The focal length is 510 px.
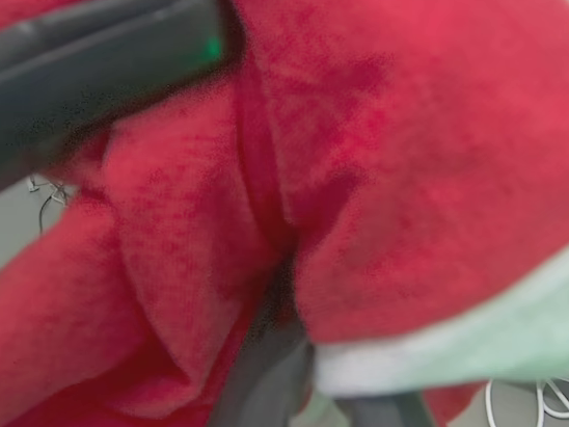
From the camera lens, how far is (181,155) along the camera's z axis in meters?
0.07

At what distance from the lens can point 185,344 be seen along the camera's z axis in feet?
0.25

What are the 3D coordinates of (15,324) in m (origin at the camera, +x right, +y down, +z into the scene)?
(-0.037, 0.015, 0.071)

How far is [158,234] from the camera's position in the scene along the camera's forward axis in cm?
6.9

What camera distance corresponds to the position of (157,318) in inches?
2.93

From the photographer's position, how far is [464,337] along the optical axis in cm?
6.9

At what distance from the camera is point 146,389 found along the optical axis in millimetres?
83

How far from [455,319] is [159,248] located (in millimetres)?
42

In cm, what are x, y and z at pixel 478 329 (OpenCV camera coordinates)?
(2.7, 1.6, 6.8)

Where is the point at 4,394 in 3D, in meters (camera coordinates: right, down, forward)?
(-0.040, 0.026, 0.074)

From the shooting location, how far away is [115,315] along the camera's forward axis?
7.5 cm

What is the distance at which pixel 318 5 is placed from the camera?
66 mm

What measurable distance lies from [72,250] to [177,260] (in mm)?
14

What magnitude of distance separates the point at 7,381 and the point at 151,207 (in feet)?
0.11

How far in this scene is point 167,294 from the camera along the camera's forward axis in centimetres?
7.2
